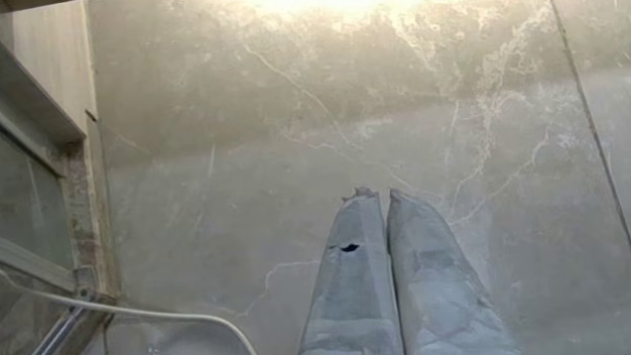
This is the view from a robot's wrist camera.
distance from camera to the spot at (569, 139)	71.3 cm
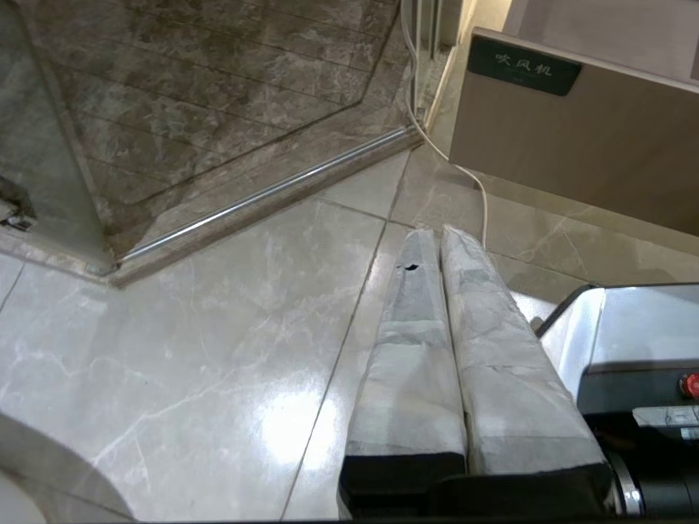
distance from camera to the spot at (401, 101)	81.6 cm
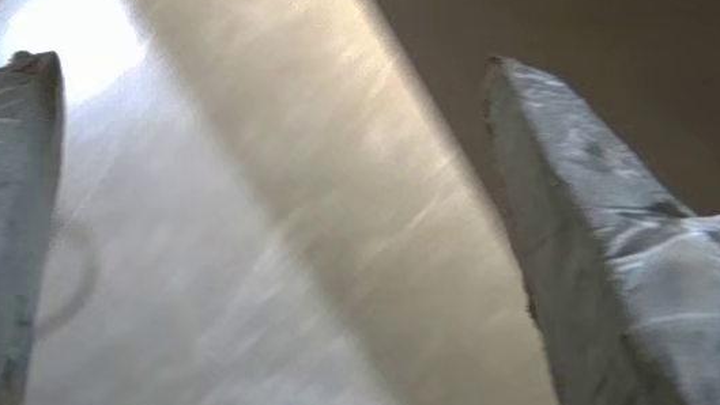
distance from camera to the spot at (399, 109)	57.3 cm
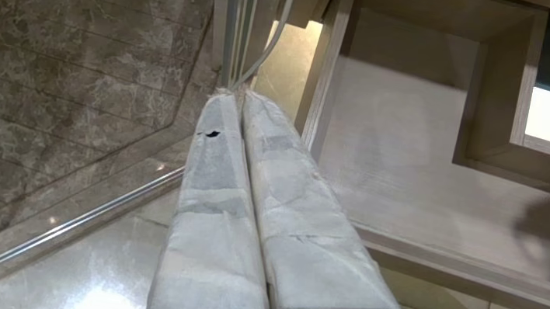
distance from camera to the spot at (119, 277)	90.3 cm
